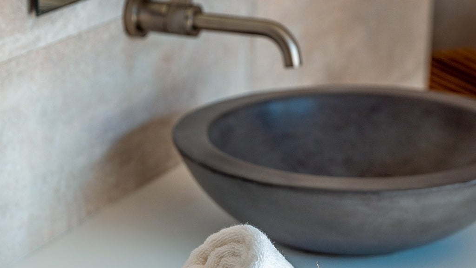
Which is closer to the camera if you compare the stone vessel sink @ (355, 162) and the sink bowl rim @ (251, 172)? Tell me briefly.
The sink bowl rim.
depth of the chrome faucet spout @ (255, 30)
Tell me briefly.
Somewhere near 6.0ft.
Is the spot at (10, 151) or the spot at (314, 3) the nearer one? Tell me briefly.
It looks like the spot at (10, 151) is nearer.
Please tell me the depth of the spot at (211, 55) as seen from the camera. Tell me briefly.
Roughly 6.8ft from the viewpoint.
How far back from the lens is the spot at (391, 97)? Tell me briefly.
Estimated at 6.5ft.
